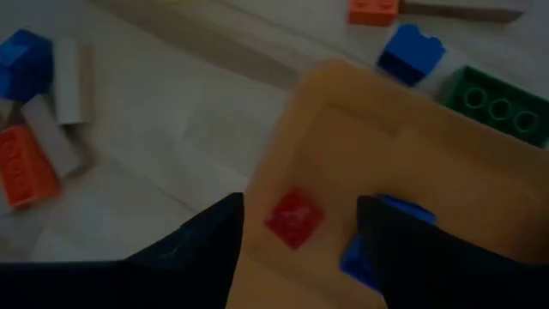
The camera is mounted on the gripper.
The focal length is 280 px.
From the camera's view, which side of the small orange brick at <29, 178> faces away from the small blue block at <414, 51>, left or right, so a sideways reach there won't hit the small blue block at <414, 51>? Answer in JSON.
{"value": "left"}

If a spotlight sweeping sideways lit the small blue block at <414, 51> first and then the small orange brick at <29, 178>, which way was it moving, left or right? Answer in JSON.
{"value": "left"}

